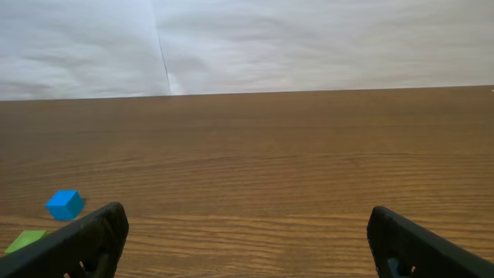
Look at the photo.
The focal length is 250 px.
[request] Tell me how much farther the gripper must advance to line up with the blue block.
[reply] 0.16 m.
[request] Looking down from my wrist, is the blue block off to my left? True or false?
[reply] True.
